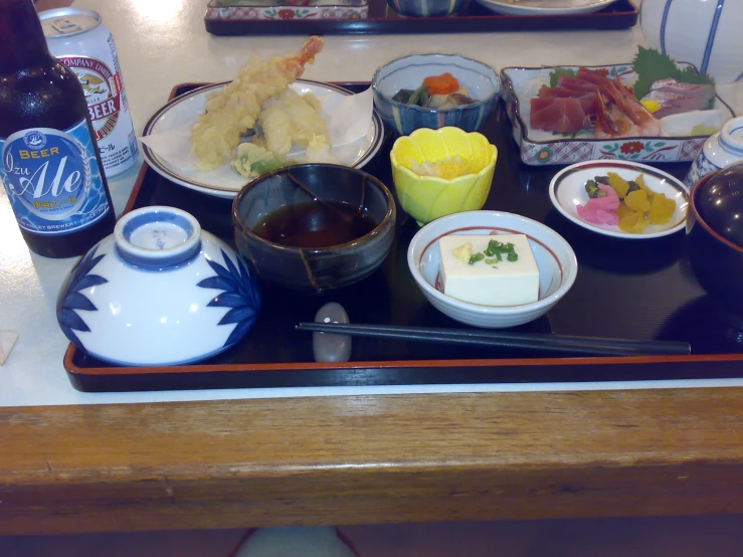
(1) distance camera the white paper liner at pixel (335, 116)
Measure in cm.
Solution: Close to 79.3 cm.
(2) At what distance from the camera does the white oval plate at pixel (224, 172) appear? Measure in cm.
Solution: It's 73.6 cm away.
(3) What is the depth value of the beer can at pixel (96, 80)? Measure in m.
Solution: The camera is 0.697 m from the beer can at pixel (96, 80).
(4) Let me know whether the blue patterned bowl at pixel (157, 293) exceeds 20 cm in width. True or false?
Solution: False
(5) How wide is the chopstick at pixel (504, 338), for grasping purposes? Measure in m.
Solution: Around 0.009 m across.
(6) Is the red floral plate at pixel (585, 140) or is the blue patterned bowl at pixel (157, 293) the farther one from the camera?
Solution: My answer is the red floral plate.
